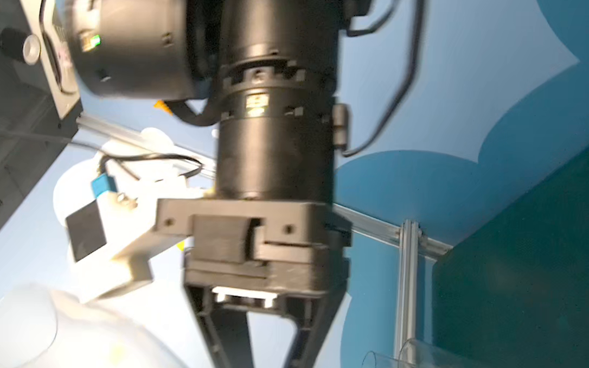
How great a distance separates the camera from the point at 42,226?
69.8 cm

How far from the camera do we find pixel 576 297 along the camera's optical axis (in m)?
0.533

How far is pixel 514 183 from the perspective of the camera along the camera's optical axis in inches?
30.02

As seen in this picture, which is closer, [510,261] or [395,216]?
[510,261]

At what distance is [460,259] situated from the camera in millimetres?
807

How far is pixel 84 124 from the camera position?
0.851 metres

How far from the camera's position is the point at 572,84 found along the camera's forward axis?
608 millimetres

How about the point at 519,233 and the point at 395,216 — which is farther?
the point at 395,216

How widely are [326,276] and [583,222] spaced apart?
1.965 feet

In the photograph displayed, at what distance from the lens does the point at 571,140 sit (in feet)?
2.212

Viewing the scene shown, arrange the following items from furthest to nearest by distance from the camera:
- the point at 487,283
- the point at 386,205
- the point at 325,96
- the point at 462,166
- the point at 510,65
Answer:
the point at 386,205
the point at 462,166
the point at 487,283
the point at 510,65
the point at 325,96

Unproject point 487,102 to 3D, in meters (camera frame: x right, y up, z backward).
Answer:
(0.309, 0.121, -0.654)

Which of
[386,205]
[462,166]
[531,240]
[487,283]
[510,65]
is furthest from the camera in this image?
[386,205]

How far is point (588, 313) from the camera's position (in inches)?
20.04

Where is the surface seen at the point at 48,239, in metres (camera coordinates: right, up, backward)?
(-0.509, -0.108, -0.688)

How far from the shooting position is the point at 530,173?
2.424 feet

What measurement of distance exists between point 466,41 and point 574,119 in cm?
21.8

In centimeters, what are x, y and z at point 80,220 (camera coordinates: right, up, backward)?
(-11.1, -1.8, -17.4)

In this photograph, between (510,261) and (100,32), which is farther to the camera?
(510,261)

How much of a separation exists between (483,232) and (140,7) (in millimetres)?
773

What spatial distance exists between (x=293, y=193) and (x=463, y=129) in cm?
64.7

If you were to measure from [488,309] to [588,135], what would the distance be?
306mm

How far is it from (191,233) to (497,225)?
2.427 feet
